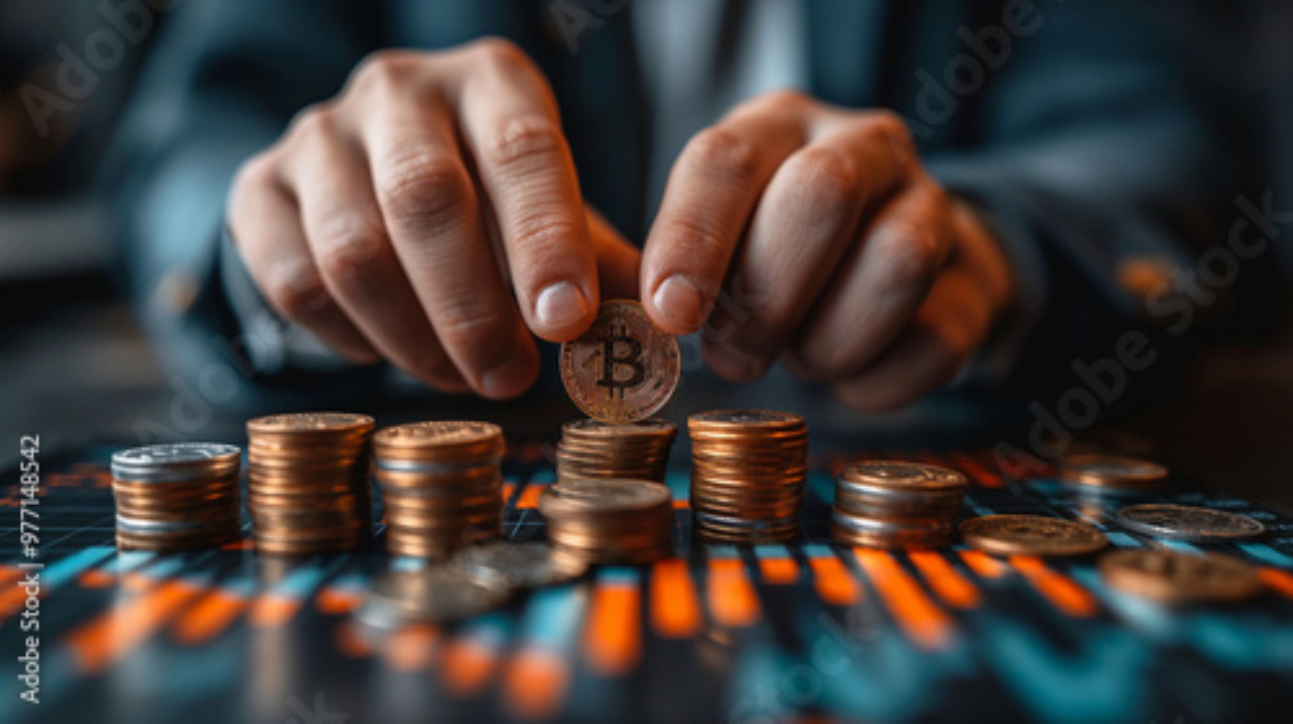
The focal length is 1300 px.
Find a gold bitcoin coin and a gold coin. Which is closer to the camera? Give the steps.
Gold bitcoin coin: at (1033, 536), depth ≈ 32.6 cm
Gold coin: at (1180, 577), depth ≈ 29.0 cm
Compare the depths: 29.0 < 32.6
Closer: gold coin
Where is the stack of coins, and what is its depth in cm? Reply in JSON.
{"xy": [309, 482], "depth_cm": 33.1}
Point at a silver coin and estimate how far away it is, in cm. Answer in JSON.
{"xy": [433, 596], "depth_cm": 28.1}
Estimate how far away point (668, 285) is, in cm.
34.7
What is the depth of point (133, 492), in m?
0.334
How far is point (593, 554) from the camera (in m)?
0.315
